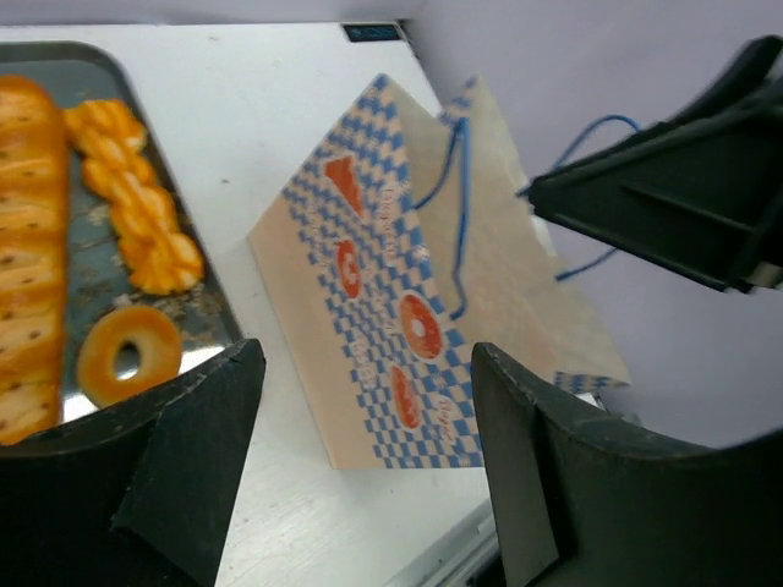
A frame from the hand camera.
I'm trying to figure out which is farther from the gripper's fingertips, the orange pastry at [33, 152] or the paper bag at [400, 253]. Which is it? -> the orange pastry
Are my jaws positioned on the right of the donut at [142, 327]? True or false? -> true
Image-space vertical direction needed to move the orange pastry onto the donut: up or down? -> down
